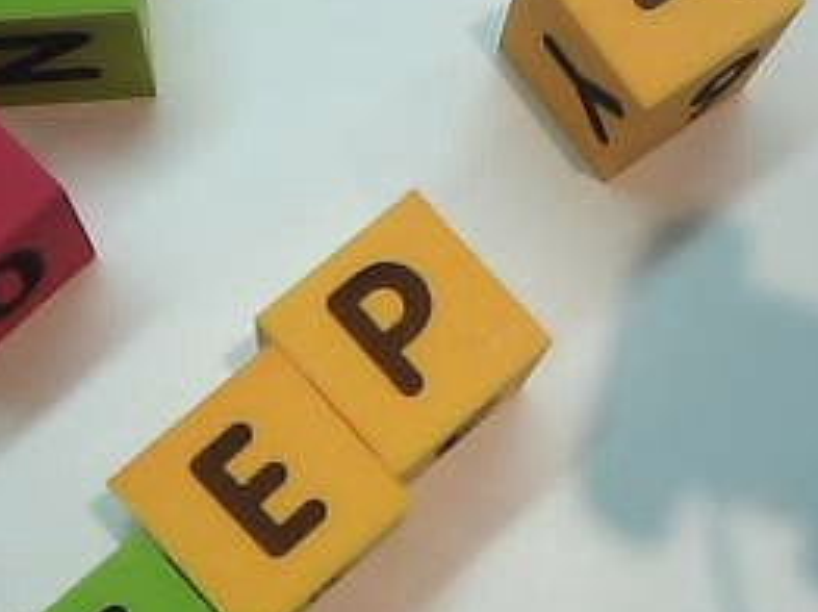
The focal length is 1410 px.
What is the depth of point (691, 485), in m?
0.379
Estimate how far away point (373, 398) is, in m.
0.326
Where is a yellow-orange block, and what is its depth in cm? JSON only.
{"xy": [398, 326], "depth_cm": 33.0}
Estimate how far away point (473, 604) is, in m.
0.369
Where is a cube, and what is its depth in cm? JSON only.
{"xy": [654, 4], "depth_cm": 34.9}
